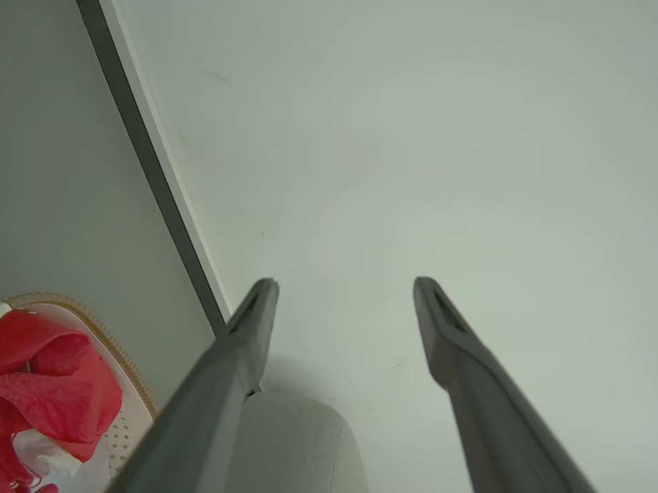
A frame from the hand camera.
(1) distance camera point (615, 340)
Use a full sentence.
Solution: Looking through the camera, point (615, 340) is about 62.4 cm away.
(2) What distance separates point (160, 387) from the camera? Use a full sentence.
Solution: In this image, the depth of point (160, 387) is roughly 63.1 cm.
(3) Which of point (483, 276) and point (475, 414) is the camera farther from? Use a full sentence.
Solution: Of point (483, 276) and point (475, 414), the one sitting further away is point (483, 276).
